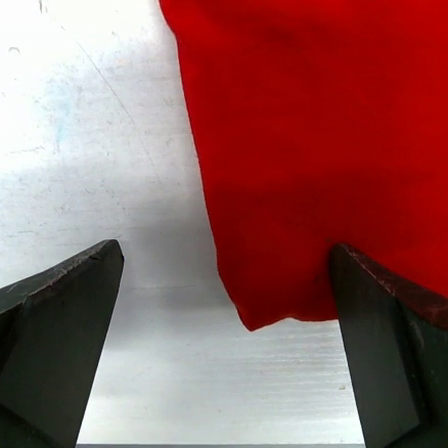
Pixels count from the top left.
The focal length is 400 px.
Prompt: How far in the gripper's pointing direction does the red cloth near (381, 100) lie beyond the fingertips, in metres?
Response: 0.028 metres more.

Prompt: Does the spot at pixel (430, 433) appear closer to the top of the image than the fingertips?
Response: No.

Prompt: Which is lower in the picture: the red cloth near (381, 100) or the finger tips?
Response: The finger tips are lower in the picture.

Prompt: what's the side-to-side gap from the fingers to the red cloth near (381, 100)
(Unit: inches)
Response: Maybe 2.0 inches right.

